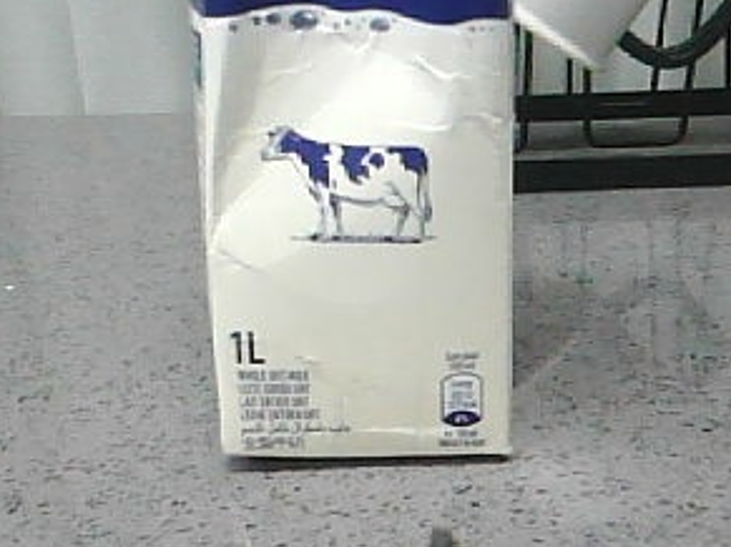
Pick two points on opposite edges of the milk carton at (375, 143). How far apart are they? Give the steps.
True size ≈ 7.1 cm
Edge pixels: (198, 146), (507, 142)
Apparent size = √((507 - 198)² + (146 - 142)²) = 309 px
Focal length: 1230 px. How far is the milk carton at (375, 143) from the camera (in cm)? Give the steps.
Distance from the camera = focal length × true size / apparent size = 1230 × 7.1 / 309 = 28.3 cm
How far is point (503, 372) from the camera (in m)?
0.309
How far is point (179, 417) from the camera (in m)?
0.353
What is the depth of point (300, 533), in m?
0.294
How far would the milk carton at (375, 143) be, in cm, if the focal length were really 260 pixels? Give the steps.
Distance from the camera = focal length × true size / apparent size = 260 × 7.1 / 309 = 6.0 cm
